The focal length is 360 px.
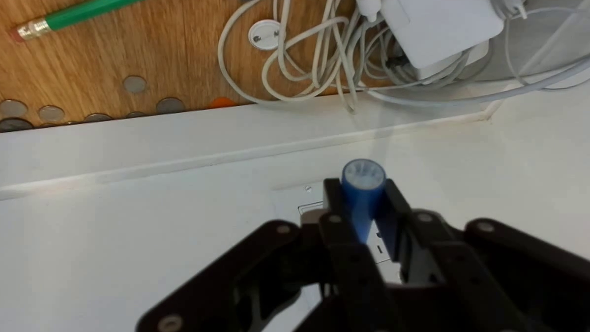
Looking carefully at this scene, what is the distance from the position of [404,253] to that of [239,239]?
0.18 m

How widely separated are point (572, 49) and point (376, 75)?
189 mm

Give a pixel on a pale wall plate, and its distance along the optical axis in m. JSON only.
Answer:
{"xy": [292, 195], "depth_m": 0.330}

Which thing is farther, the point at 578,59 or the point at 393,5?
the point at 578,59

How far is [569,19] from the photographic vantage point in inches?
13.34

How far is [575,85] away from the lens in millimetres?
356

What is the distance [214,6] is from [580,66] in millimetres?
301

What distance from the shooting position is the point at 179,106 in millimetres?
346

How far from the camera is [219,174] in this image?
0.33m

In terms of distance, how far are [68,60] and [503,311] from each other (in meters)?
0.31

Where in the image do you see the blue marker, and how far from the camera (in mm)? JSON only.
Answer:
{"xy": [364, 176], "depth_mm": 156}

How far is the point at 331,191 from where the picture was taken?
15.4 cm

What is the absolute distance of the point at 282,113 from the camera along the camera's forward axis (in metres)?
0.38

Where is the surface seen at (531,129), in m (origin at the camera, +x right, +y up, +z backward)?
(0.269, 0.042, -0.411)

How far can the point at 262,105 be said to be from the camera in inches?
14.78

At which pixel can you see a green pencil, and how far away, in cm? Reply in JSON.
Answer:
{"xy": [100, 5], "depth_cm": 23.8}

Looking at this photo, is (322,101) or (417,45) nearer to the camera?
(417,45)

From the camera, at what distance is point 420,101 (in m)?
0.40

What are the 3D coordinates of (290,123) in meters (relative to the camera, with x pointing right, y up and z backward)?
(-0.005, 0.044, -0.370)

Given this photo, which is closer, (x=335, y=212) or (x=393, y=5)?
(x=335, y=212)
